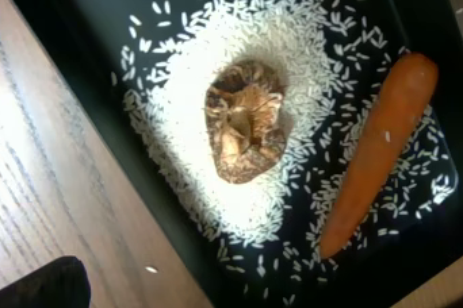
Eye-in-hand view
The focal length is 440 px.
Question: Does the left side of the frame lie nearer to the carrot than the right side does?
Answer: No.

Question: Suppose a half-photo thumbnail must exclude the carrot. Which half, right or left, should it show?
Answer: Left.

